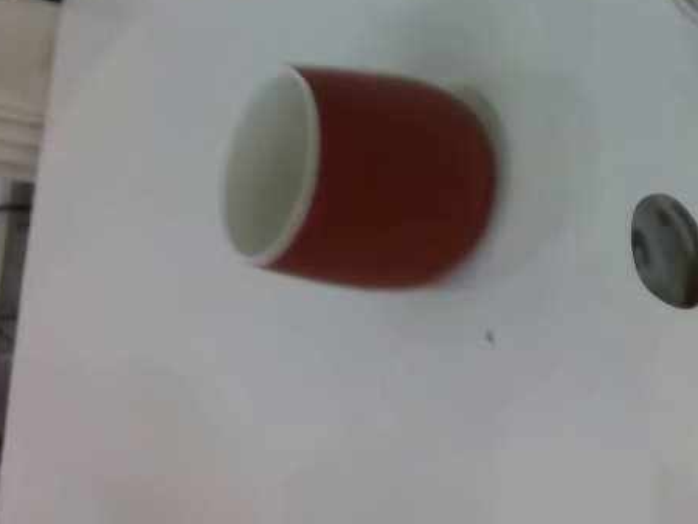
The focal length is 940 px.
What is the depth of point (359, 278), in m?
0.375
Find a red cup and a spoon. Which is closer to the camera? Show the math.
Red cup: at (360, 174), depth ~ 34.6 cm
Spoon: at (667, 241), depth ~ 20.9 cm
Comparison: 20.9 < 34.6
Closer to the camera: spoon
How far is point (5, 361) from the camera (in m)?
1.304
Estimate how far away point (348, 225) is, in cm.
34.8
